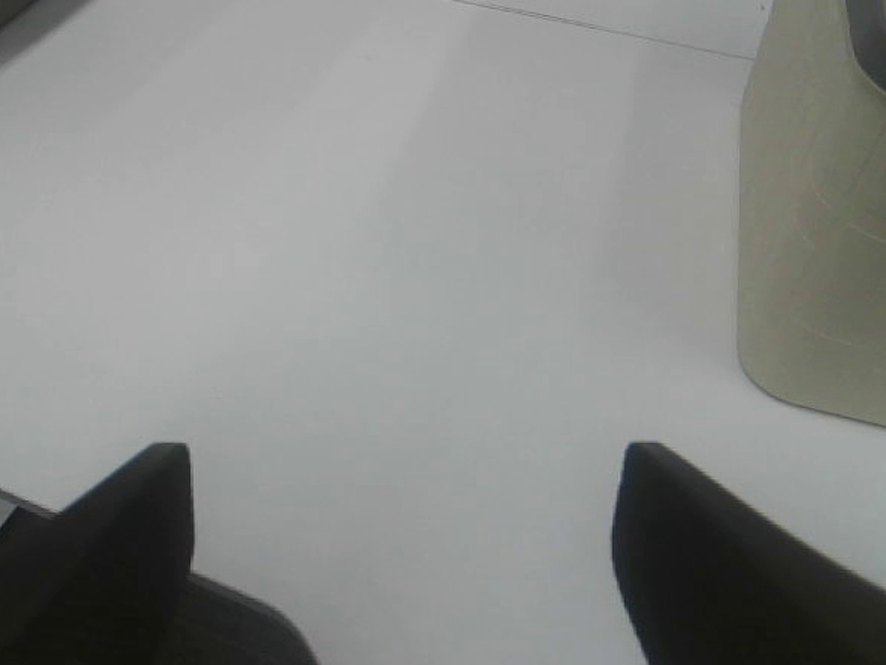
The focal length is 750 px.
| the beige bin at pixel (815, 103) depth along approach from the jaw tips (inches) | 10 |
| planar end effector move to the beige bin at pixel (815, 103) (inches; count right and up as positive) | (8, 1) |
